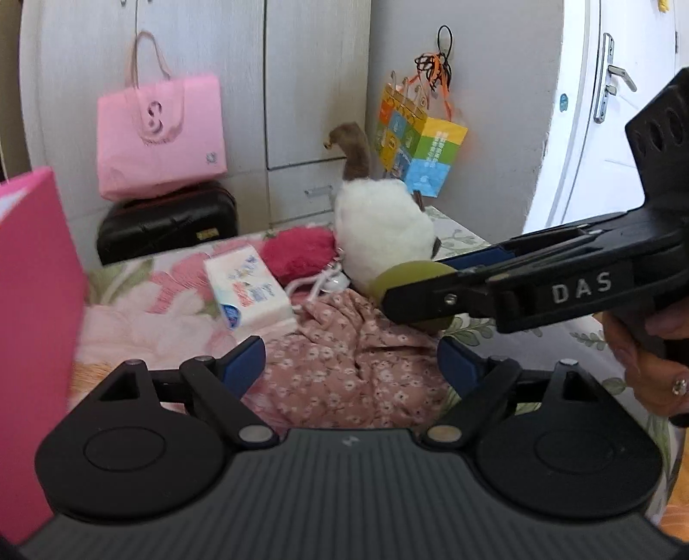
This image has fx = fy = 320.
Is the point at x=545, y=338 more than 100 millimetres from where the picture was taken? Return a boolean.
true
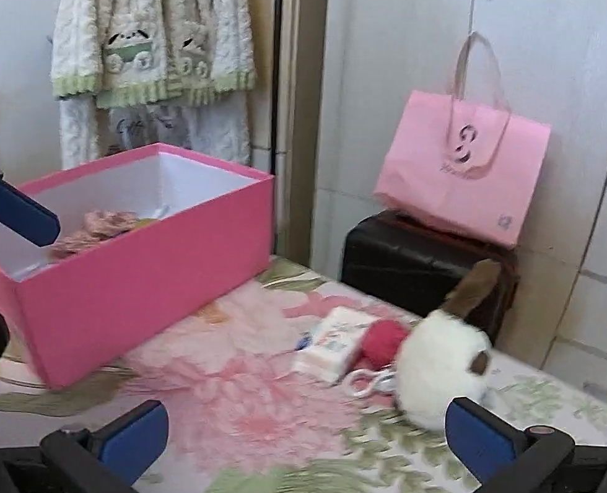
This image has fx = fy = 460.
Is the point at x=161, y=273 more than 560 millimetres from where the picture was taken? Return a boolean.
false
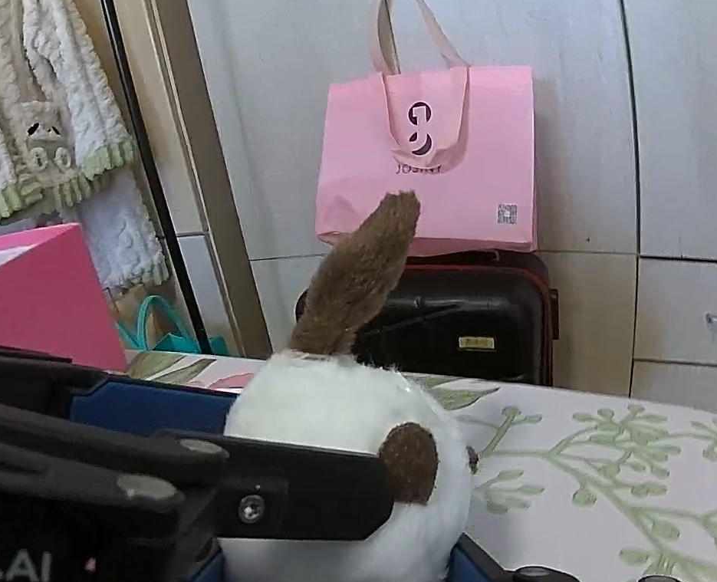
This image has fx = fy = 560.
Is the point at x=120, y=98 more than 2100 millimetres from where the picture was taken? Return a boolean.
false
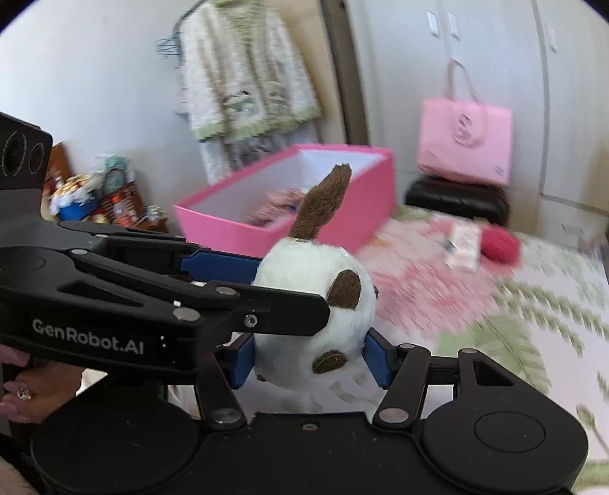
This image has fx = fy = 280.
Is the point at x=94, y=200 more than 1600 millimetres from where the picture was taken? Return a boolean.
false
